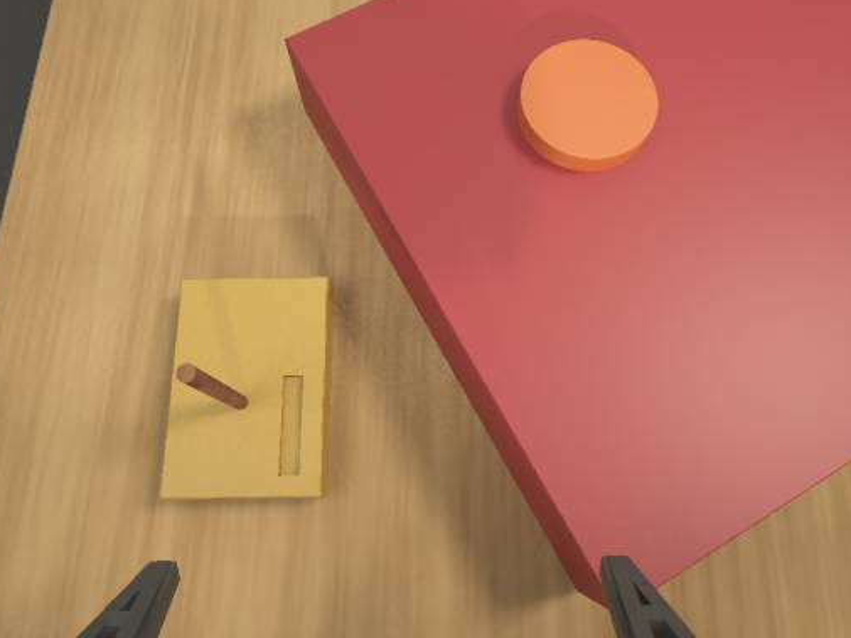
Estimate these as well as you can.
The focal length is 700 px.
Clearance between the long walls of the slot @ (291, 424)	0.007 m
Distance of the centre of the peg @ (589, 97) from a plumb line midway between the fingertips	0.154 m
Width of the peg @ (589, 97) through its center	0.046 m
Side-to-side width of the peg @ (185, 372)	0.005 m
